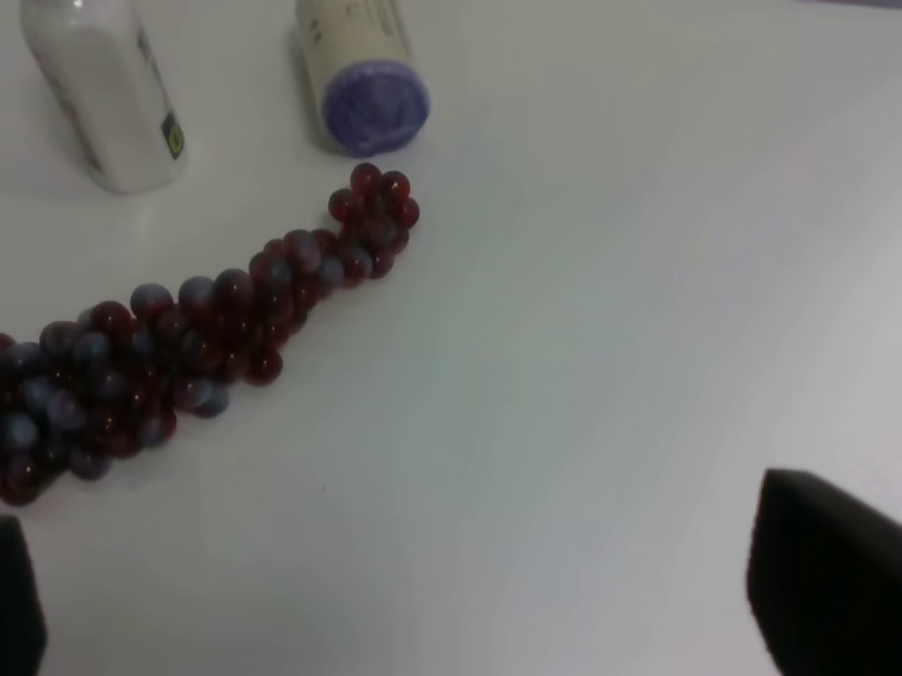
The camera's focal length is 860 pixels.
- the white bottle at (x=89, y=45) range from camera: 43 cm
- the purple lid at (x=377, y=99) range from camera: 51 cm
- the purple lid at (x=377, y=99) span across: 6 cm
